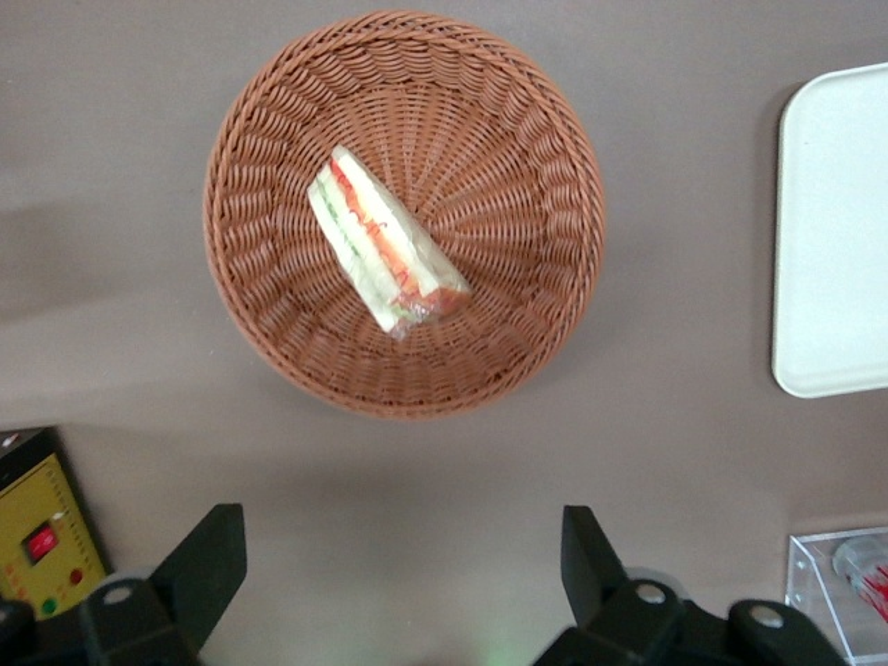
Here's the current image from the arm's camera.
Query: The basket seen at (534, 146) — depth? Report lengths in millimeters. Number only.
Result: 397
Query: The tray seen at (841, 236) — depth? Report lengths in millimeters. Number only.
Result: 439
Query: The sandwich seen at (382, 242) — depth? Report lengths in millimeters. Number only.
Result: 349
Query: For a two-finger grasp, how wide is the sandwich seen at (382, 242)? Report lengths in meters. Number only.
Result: 0.057
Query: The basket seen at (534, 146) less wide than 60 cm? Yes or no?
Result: yes
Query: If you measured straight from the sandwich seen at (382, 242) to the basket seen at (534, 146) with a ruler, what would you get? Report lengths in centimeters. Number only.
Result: 14.2
